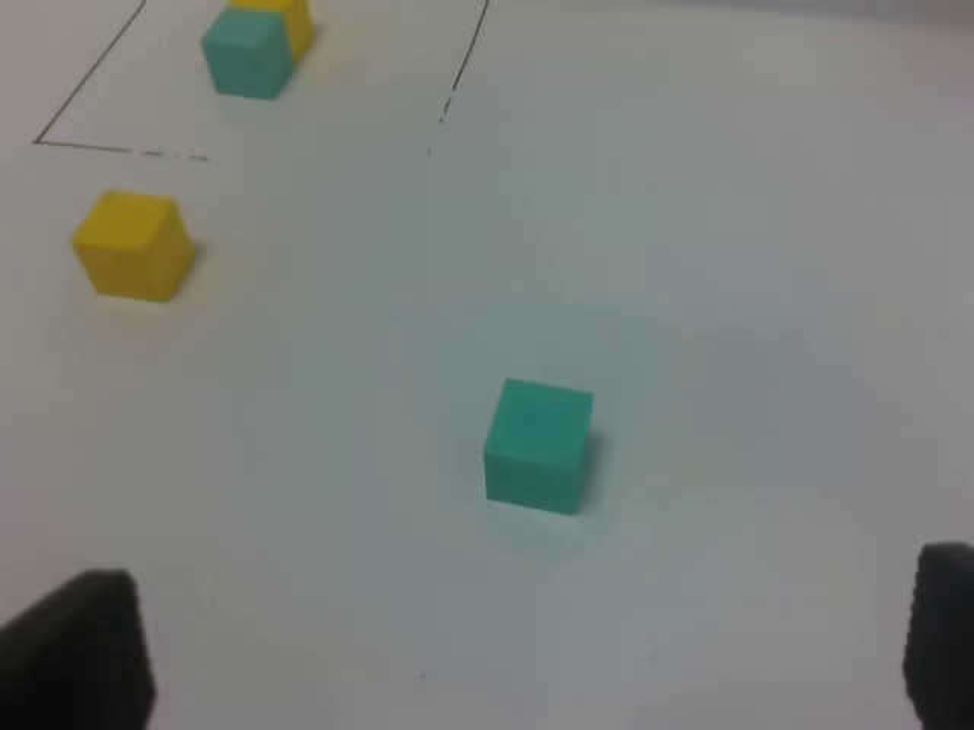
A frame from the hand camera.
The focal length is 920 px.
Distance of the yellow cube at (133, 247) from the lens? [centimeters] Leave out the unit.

47.9

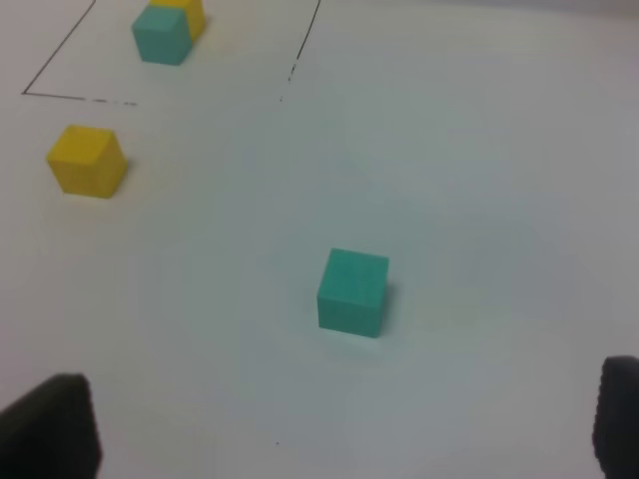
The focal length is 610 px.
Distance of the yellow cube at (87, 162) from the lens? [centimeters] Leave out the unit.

47.9

